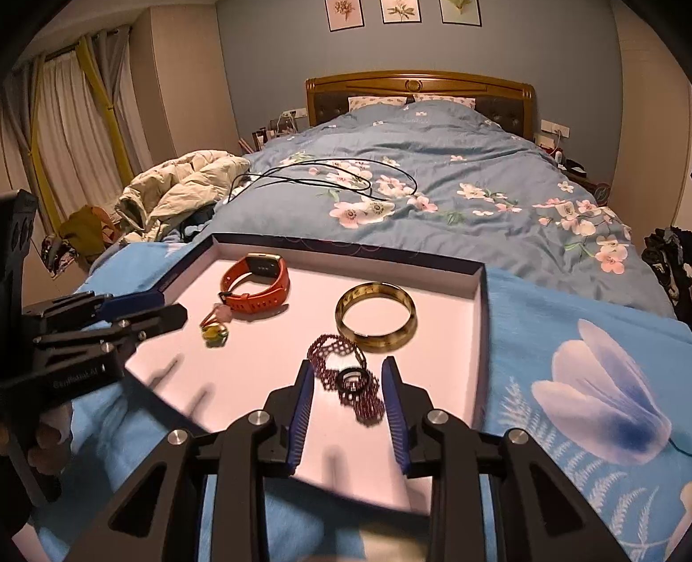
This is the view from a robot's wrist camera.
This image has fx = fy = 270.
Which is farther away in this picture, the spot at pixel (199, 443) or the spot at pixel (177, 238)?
The spot at pixel (177, 238) is the farther one.
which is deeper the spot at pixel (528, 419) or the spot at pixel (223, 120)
the spot at pixel (223, 120)
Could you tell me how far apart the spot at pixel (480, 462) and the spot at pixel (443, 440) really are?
approx 0.014m
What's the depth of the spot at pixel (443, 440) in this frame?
0.064m.
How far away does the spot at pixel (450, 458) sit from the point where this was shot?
Estimated at 0.056m.
